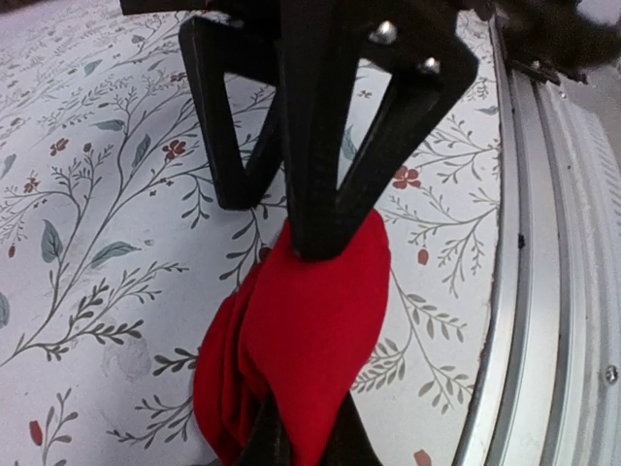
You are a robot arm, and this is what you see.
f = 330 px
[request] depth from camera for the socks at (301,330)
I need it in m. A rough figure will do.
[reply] 0.08
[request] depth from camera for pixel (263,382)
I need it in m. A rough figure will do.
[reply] 0.09
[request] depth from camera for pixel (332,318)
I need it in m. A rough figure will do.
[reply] 0.08
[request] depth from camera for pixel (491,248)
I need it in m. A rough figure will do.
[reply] 0.15
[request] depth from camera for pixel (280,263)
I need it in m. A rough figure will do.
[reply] 0.10
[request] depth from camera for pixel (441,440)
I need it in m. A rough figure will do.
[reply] 0.10
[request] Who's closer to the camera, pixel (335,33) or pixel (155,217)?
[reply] pixel (335,33)
